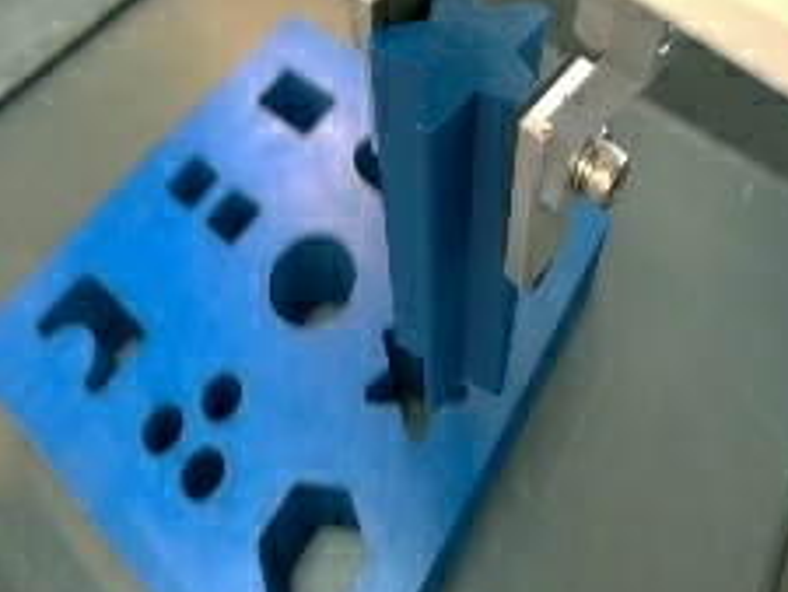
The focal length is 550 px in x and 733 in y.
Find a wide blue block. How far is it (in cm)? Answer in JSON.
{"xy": [197, 359], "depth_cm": 25.2}
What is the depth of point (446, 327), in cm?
16.2
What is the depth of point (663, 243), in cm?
33.2
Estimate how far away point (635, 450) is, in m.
0.279
